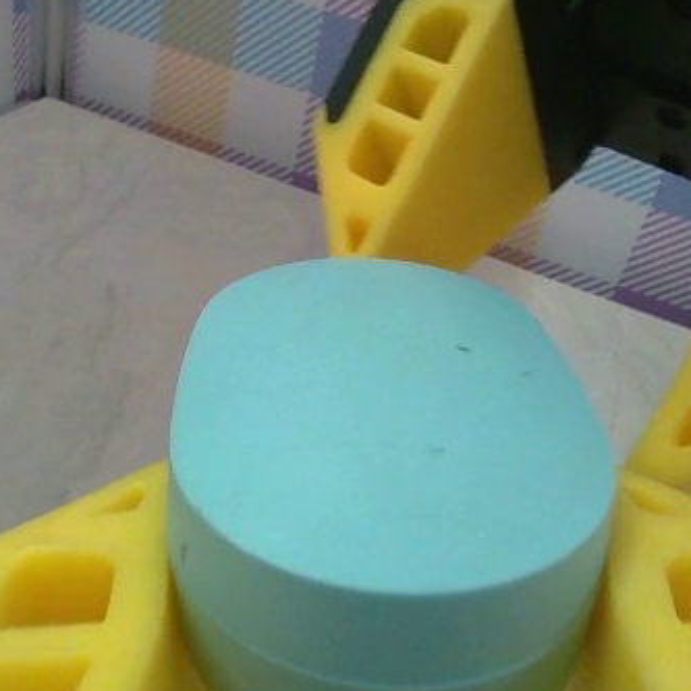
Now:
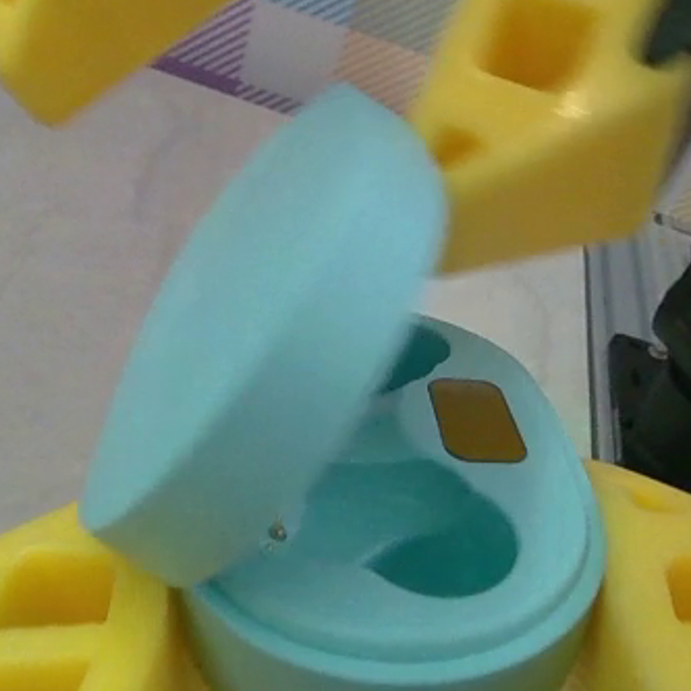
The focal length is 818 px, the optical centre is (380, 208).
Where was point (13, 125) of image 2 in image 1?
[169, 235]
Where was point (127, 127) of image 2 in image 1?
[268, 239]
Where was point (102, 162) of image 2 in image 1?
[245, 270]
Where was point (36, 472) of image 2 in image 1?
hidden
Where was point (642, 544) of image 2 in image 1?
on the gripper
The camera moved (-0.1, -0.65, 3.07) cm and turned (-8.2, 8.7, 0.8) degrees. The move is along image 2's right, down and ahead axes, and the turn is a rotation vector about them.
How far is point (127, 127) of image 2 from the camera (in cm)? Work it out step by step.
Match in image 1: (268, 239)
Lens distortion: small
Corrected for the turn = (268, 239) rotated by (8.2, -8.7, -0.8) degrees = (136, 123)
Shift in x = 136 - 127 = 9 px, too small to triangulate
Estimated depth ≈ 65.8 cm
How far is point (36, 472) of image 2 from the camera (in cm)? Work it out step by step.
Match in image 1: hidden, so can't triangulate
Estimated depth ≈ 39.7 cm
